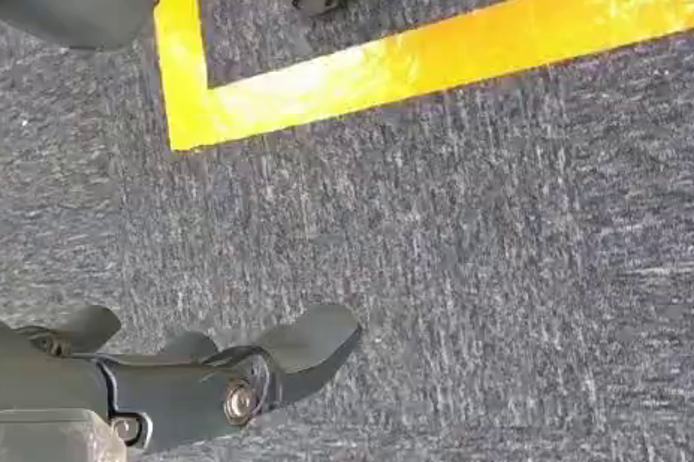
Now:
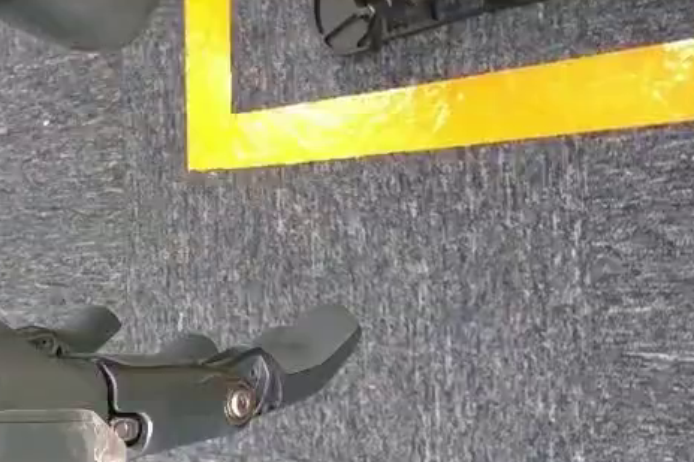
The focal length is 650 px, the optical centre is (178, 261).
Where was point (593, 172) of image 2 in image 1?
[569, 99]
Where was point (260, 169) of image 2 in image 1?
[243, 140]
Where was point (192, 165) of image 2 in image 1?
[175, 145]
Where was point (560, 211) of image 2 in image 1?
[542, 142]
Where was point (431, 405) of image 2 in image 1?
[438, 351]
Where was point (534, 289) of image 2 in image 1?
[526, 221]
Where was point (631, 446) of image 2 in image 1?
[638, 362]
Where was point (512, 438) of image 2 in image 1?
[521, 372]
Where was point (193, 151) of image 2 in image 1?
[175, 131]
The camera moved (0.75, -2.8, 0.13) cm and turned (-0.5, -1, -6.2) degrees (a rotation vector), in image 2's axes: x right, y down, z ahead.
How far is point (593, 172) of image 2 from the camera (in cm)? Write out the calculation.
Match in image 1: (569, 99)
Lens distortion: small
With the camera's turn undone = (569, 99) rotated by (0.5, 1, 6.2) degrees = (601, 136)
Disparity in y = 136 - 172 = -36 px
Pixels from centre = 136 - 261 = -125 px
Depth = (focal length × move down - pixels from centre × move ahead) / disparity = (650 × (-2.8) - (-125) × 0.13) / (-36) = (-1820 - (-16.25)) / (-36) = -1803.75 / (-36) = 50.1 cm
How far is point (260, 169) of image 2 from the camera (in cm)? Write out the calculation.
Match in image 1: (243, 140)
Lens distortion: small
With the camera's turn undone = (243, 140) rotated by (0.5, 1, 6.2) degrees = (268, 142)
Disparity in y = 142 - 169 = -27 px
Pixels from centre = 142 - 261 = -119 px
Depth = (focal length × move down - pixels from centre × move ahead) / disparity = (650 × (-2.8) - (-119) × 0.13) / (-27) = (-1820 - (-15.47)) / (-27) = -1804.53 / (-27) = 66.8 cm
